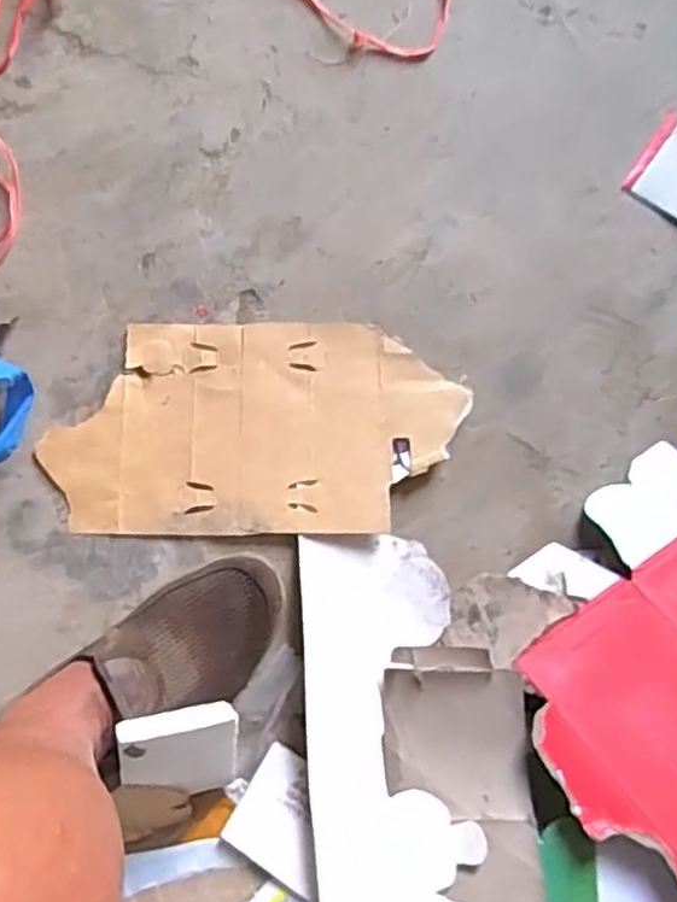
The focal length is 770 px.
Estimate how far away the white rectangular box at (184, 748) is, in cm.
57.4
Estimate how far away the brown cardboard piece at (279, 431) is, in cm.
67.3
